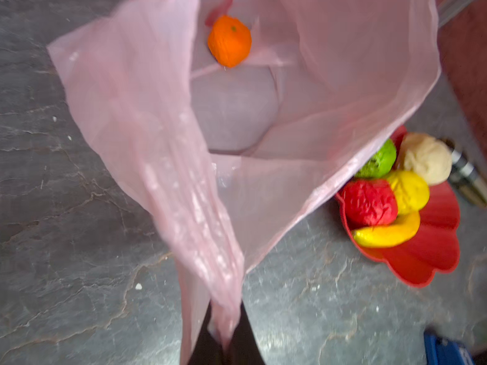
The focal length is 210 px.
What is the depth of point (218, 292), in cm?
7.4
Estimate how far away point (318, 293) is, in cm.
28.6
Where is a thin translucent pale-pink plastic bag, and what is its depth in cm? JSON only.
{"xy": [231, 148], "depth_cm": 31.4}
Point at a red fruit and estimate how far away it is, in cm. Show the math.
Location: (368, 196)
Opposite edges: (367, 180), (370, 225)
Size in pixels = sqrt((370 - 367)^2 + (225 - 180)^2) = 45 px
Physical size ≈ 6.0 cm
Depth = focal length * physical size / size in pixels = 210 * 6.0 / 45 = 28.0 cm
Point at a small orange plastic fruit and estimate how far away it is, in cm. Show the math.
Location: (229, 39)
Opposite edges: (209, 34), (249, 50)
Size in pixels = sqrt((249 - 209)^2 + (50 - 34)^2) = 43 px
Physical size ≈ 6.6 cm
Depth = focal length * physical size / size in pixels = 210 * 6.6 / 43 = 32.2 cm
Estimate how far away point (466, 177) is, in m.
0.416
